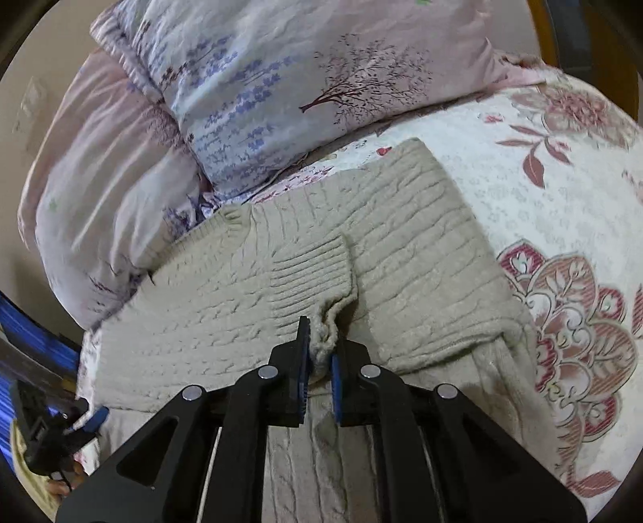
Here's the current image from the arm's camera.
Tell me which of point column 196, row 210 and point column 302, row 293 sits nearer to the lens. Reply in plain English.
Point column 302, row 293 is closer to the camera.
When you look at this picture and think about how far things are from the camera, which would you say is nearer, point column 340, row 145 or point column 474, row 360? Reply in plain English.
The nearer one is point column 474, row 360.
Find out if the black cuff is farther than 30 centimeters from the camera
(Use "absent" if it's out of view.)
absent
